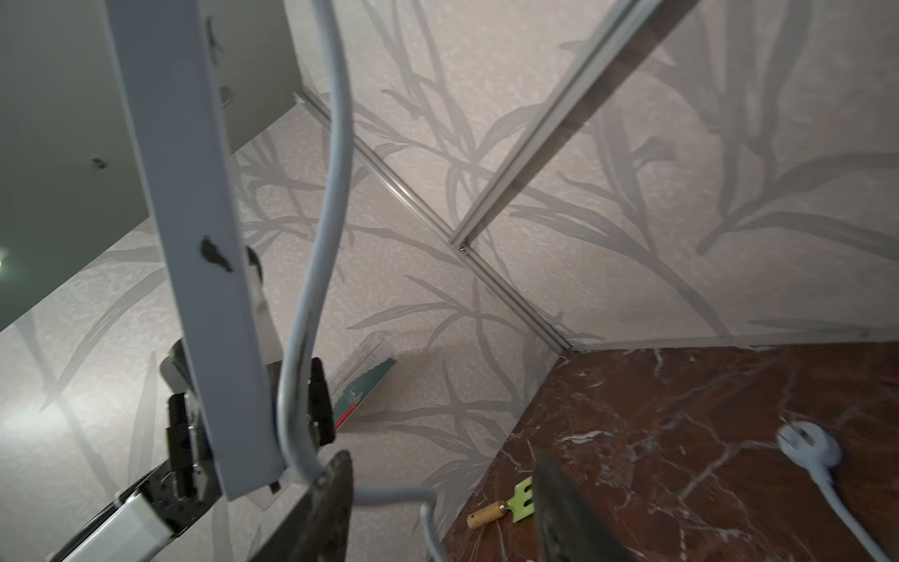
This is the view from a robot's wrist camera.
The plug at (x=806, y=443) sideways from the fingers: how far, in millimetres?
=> Roughly 334 millimetres to the right for the plug at (x=806, y=443).
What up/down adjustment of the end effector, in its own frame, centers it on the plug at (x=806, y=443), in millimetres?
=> The up/down offset of the plug at (x=806, y=443) from the tool axis, in the tool frame, is 163 millimetres down.
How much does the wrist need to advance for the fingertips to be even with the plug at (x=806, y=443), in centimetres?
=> About 13.6 centimetres, forward only.
